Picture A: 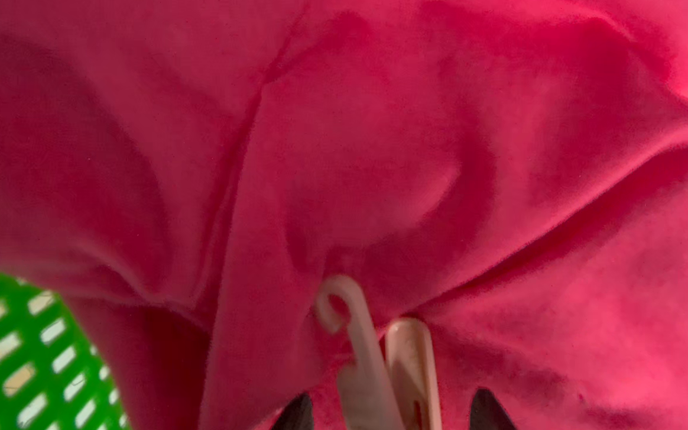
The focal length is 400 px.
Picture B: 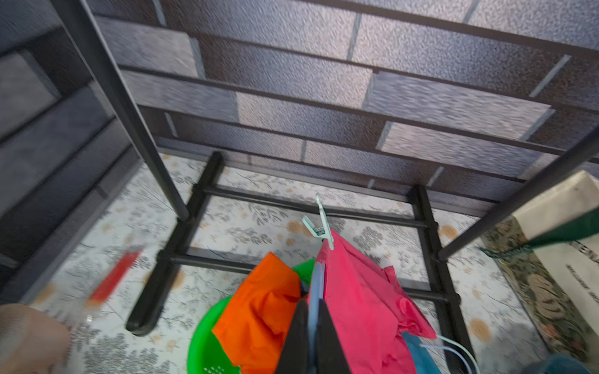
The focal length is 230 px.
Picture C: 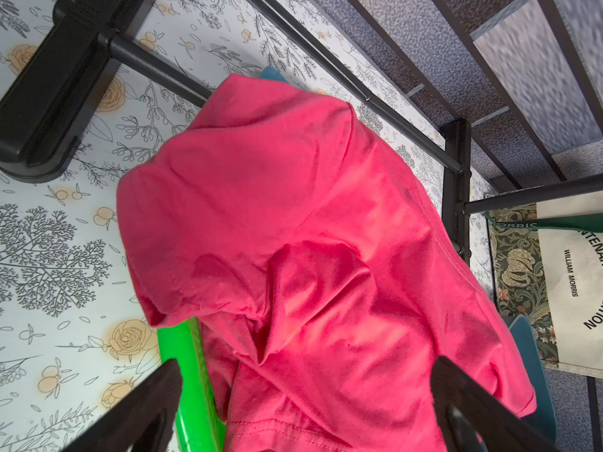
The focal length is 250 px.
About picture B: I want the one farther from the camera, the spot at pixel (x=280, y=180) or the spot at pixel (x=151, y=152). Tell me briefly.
The spot at pixel (x=280, y=180) is further away.
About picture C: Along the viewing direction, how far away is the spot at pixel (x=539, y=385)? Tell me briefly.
Maybe 48.9cm.
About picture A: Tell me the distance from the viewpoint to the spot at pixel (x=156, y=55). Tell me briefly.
Its depth is about 7.3cm.
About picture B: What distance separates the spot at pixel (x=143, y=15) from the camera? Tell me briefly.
Looks like 42.3cm.
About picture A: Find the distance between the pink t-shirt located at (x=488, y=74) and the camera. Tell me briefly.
The pink t-shirt located at (x=488, y=74) sits about 7.7cm away.
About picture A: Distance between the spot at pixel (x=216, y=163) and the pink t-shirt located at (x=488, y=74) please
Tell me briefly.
5.6cm or so.
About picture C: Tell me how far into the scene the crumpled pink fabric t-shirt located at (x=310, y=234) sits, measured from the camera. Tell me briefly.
Approximately 22.2cm.
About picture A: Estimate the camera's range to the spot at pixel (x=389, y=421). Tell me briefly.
About 9.0cm.
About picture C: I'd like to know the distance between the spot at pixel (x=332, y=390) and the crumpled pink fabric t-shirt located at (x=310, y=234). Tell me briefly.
Approximately 12.0cm.
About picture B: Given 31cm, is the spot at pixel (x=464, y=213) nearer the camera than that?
Nope
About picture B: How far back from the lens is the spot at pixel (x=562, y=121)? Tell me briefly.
Depth: 43.4cm.
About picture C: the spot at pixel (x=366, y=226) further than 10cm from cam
Yep
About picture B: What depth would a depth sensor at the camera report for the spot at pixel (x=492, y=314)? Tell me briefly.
46.1cm from the camera.
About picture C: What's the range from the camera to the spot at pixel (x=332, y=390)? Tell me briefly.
It's 20.7cm away.
